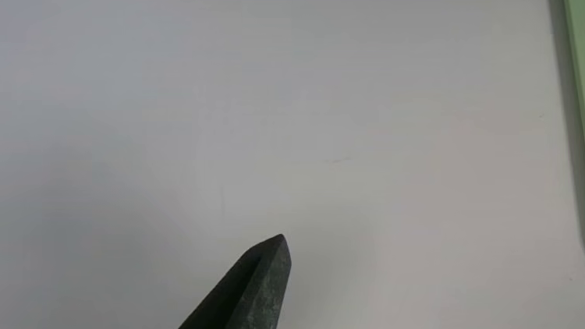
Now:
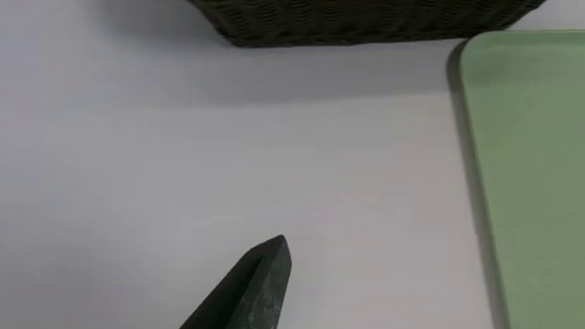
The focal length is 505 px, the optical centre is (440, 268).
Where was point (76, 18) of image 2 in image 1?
out of view
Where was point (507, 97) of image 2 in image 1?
out of view
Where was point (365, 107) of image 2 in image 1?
out of view
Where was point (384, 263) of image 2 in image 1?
[463, 160]
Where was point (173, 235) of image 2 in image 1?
[235, 117]
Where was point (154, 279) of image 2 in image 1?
[214, 163]
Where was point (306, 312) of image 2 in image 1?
[377, 208]
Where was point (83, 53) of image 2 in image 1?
out of view
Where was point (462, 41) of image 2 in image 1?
out of view
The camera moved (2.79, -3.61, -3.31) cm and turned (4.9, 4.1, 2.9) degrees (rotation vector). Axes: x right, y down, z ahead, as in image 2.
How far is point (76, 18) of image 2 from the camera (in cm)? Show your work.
Same point in image 1: out of view, so can't triangulate
Estimated depth ≈ 36.2 cm
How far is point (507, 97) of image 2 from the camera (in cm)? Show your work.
Same point in image 1: out of view, so can't triangulate
Estimated depth ≈ 40.0 cm
